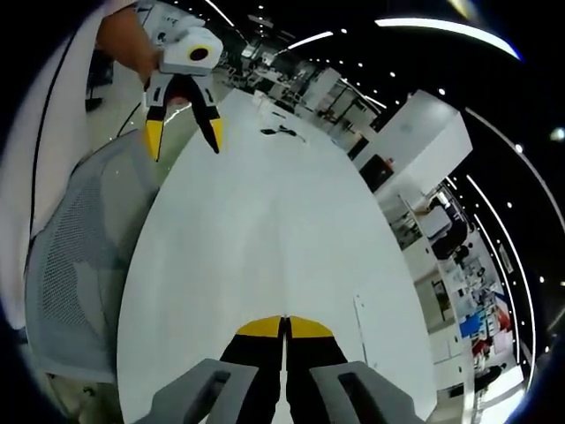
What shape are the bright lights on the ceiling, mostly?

They are mostly long, thin strips.

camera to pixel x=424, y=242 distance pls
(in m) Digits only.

1.810

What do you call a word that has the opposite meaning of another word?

An antonym

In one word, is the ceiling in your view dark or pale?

Dark

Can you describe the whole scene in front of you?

I'm looking along a long white table in a large indoor space with a dark ceiling and bright strip lights. Another gripper with yellow-tipped fingers is held up at the upper left, and a grey mesh chair is beside the table. Shelves, desks and assorted clutter fill the background.

